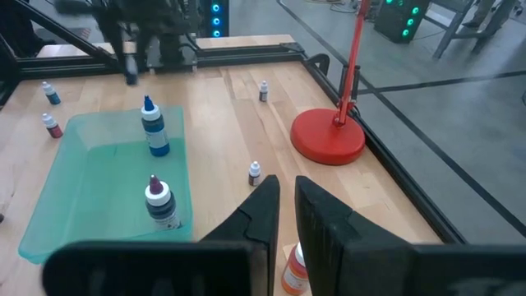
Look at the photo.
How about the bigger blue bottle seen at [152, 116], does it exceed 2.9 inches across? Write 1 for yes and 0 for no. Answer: 0
